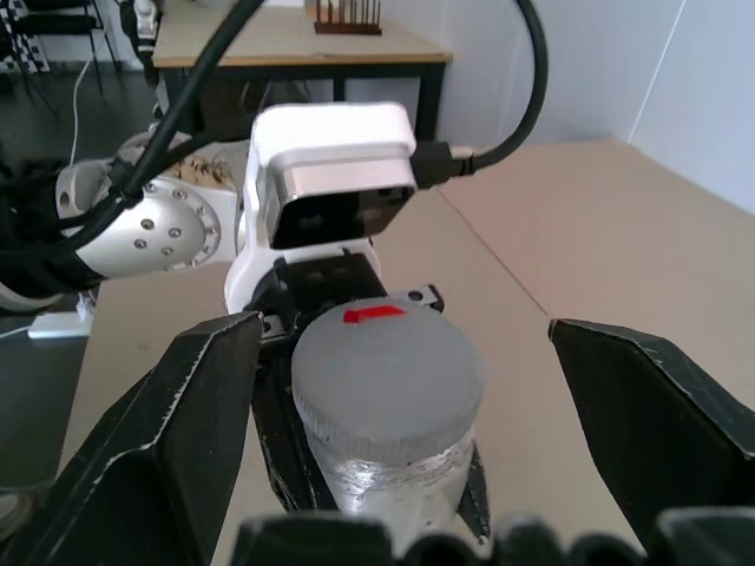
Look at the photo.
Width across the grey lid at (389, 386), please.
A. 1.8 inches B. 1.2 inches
A
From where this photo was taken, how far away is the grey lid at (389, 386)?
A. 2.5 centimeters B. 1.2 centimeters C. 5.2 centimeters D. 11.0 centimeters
D
